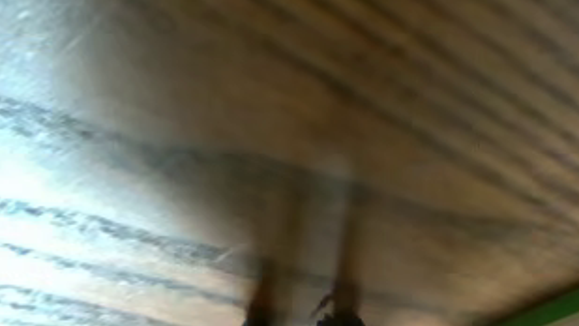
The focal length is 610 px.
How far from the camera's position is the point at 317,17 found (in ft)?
0.201

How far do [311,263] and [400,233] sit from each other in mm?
13

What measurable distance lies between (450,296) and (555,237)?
1.8 cm

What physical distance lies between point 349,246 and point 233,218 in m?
0.017

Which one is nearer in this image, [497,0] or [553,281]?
[497,0]

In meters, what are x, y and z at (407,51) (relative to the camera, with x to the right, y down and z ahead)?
(0.013, -0.012, 0.064)

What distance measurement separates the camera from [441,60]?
6.5cm

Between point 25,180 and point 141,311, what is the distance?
29mm

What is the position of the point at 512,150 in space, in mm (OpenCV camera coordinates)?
(27, -2, 74)

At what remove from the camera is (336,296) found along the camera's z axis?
0.300 ft

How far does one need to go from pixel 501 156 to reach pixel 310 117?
2.4 cm

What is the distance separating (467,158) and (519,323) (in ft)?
0.113

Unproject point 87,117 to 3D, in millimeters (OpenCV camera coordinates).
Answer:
(-23, -5, 69)

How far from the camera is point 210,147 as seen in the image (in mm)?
72

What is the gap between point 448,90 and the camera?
0.222 ft

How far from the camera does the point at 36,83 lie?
66 millimetres

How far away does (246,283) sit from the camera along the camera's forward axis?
3.50 inches

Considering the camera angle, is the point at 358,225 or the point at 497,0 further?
the point at 358,225

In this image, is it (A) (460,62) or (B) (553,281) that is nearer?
(A) (460,62)

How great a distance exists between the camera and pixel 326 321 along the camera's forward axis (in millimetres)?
93

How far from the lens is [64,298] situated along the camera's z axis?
0.090 meters
